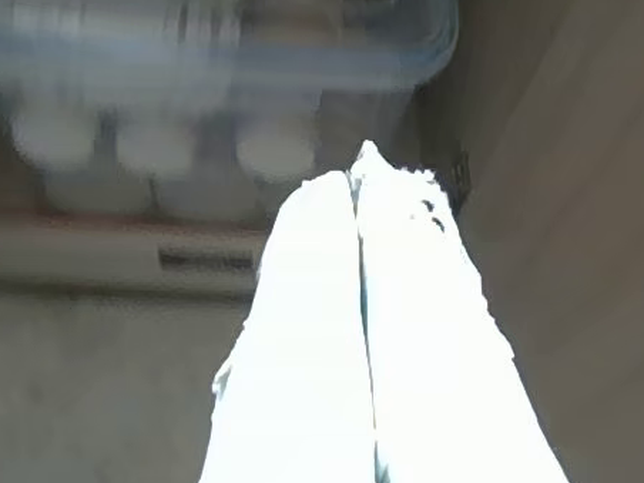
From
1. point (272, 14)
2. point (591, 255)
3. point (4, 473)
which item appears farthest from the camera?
point (4, 473)

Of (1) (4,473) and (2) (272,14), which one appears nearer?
(2) (272,14)

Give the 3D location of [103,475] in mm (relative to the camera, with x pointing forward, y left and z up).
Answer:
(696, 169, -180)

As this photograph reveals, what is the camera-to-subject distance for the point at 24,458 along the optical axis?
69.5 centimetres

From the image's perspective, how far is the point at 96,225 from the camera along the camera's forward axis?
0.67 metres

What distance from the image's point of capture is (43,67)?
52.6 cm

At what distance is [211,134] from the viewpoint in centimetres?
61.5

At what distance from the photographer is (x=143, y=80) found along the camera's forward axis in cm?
53.6

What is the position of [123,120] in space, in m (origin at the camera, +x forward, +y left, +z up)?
(0.597, 0.131, 0.080)

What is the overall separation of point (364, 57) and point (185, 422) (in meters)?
0.35

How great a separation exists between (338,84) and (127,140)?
0.17 m

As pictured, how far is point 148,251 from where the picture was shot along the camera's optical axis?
0.68 metres

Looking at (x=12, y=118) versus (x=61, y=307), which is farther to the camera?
(x=61, y=307)

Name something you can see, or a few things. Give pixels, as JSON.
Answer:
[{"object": "clear plastic box", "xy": [197, 13]}]

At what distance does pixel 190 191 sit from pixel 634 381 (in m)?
0.38

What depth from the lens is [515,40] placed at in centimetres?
50.6

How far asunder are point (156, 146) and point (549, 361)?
0.992 ft

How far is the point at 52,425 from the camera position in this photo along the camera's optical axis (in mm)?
709
